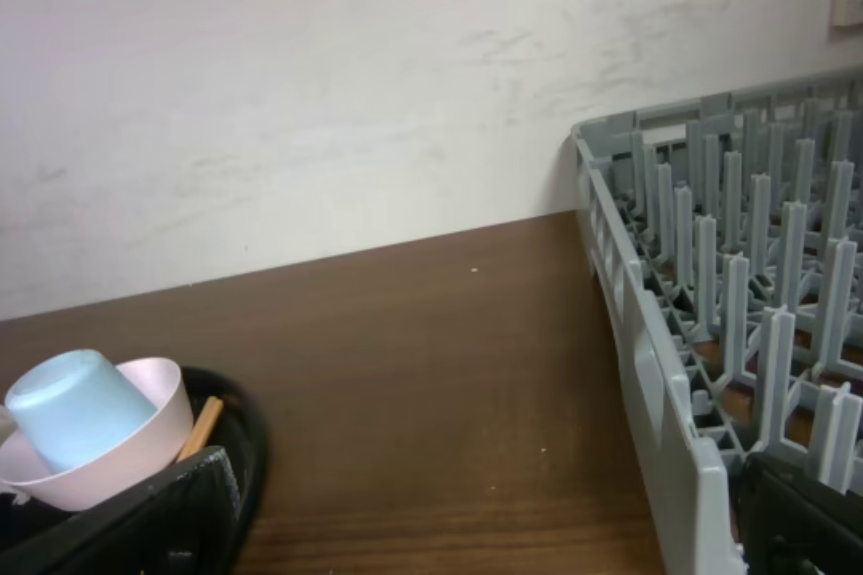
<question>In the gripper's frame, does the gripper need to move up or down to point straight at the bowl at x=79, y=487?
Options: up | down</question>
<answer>down</answer>
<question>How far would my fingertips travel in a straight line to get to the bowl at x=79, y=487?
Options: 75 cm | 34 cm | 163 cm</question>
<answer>34 cm</answer>
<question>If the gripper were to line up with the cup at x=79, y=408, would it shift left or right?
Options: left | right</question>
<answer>left</answer>
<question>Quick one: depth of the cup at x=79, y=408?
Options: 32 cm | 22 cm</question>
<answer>32 cm</answer>
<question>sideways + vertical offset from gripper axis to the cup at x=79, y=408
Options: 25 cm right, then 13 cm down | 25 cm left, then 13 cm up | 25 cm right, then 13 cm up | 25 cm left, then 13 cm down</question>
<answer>25 cm left, then 13 cm down</answer>
